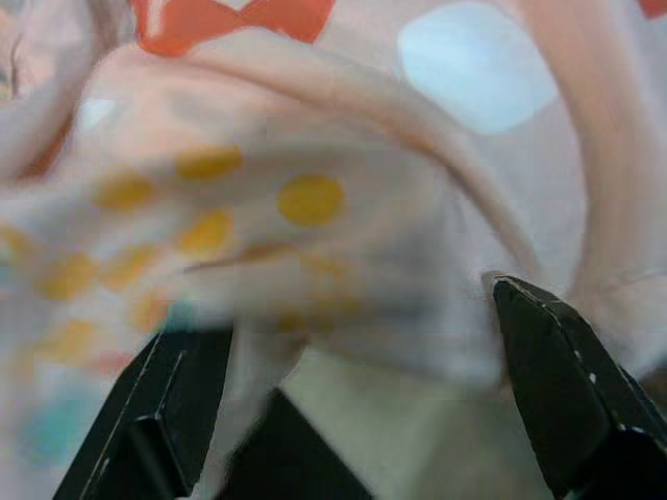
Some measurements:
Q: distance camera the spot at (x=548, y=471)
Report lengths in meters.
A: 0.082
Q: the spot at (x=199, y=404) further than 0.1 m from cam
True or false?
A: False
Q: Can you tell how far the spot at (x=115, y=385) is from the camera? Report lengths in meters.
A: 0.070
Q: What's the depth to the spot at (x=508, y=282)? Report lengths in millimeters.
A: 93
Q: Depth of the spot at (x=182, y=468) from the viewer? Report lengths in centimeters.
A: 7.5
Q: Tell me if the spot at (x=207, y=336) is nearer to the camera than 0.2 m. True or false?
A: True
